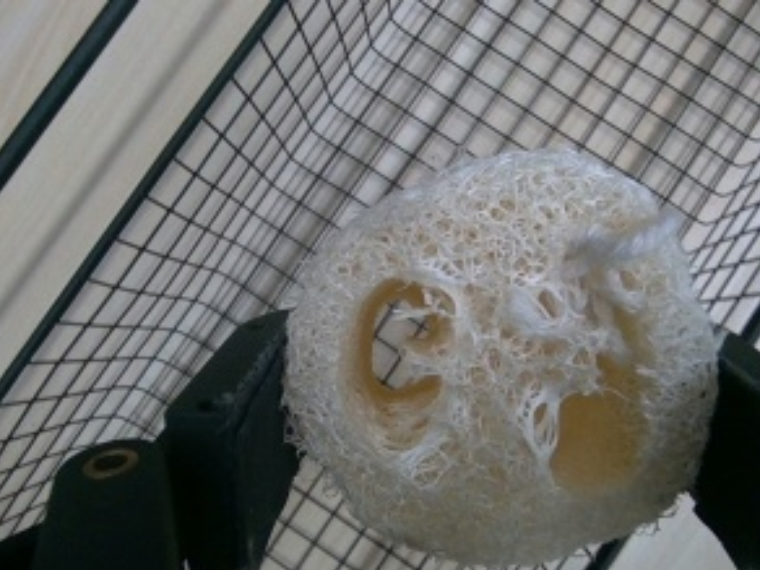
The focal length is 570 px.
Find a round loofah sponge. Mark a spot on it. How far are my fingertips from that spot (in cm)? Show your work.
Where the fingertips would meet: at (475, 350), depth ≈ 11.4 cm
Round loofah sponge: at (501, 383), depth ≈ 6.6 cm
Ahead = object depth - fingertip depth = 6.6 - 11.4 = -4.8 cm
Right of the fingertips ≈ -0.1 cm
Down from the fingertips ≈ 0.1 cm
Distance = √(ahead² + right² + down²) = √((-4.8)² + (-0.1)² + 0.1²) = 4.8 cm
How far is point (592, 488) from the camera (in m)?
0.067
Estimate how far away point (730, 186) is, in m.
0.218
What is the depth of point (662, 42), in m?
0.219
